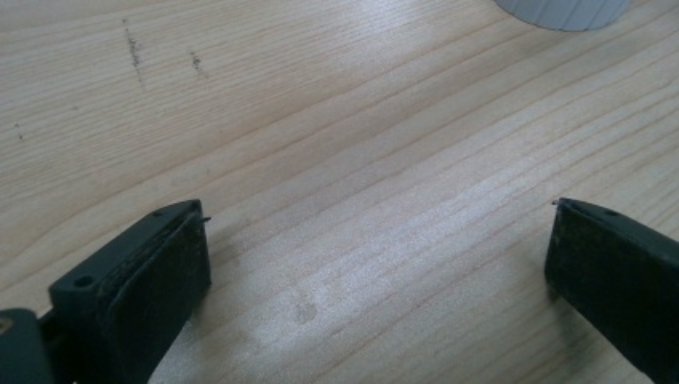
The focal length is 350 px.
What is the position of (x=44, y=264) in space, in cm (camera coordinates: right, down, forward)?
(-8.4, 2.1, 9.8)

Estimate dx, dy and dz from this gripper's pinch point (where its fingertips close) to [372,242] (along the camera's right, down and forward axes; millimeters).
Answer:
(0, 7, -13)

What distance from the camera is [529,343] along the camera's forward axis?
0.288 ft

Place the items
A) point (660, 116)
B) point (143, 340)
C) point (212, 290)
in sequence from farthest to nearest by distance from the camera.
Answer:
point (660, 116)
point (212, 290)
point (143, 340)

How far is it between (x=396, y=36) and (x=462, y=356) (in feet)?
0.38

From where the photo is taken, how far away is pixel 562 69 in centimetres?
12.9

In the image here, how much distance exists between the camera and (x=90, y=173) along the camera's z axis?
0.11 m

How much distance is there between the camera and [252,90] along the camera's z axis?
0.13 metres

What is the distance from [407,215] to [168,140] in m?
0.08

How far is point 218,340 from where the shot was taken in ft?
0.29

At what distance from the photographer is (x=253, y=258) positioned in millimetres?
98

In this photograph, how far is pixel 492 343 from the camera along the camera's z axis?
0.288 ft

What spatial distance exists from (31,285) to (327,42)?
124 millimetres

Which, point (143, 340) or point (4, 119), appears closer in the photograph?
point (143, 340)

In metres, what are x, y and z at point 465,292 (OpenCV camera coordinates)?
(0.034, 0.027, 0.093)

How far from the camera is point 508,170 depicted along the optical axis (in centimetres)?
11.0

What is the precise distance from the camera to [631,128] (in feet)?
0.38

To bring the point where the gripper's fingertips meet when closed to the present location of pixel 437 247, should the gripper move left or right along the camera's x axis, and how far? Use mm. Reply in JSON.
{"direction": "right", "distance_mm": 18}

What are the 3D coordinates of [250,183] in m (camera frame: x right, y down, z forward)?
(-0.028, -0.003, 0.109)

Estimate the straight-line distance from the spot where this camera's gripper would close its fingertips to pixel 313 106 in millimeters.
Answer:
43

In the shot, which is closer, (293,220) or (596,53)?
(293,220)

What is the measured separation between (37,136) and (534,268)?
164mm

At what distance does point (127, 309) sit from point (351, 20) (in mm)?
130

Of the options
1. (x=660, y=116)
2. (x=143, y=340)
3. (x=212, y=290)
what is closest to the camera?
(x=143, y=340)

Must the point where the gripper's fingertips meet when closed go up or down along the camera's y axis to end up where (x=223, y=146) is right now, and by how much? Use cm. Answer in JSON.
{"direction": "up", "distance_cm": 2.3}

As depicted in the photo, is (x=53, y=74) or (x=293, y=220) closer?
(x=293, y=220)

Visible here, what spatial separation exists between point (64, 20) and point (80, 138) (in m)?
0.07
